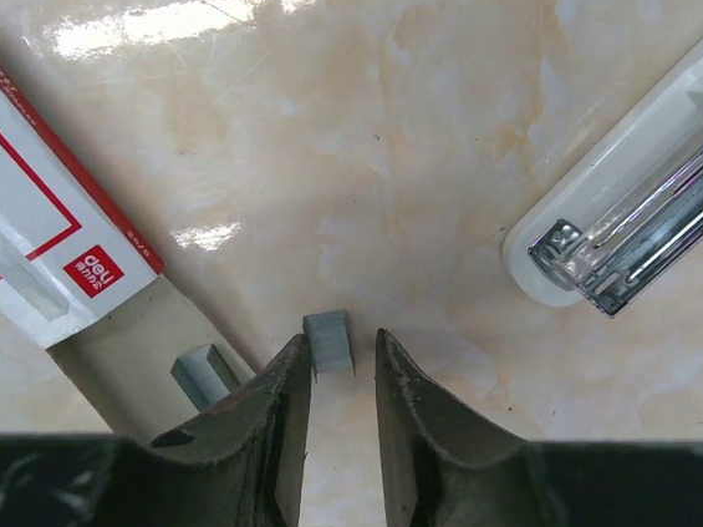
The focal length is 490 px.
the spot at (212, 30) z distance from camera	11.7 centimetres
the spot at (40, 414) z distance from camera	15.5 centimetres
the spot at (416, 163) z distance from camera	13.2 centimetres
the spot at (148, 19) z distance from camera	11.5 centimetres
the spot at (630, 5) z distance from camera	12.0 centimetres
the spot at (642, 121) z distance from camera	12.2 centimetres
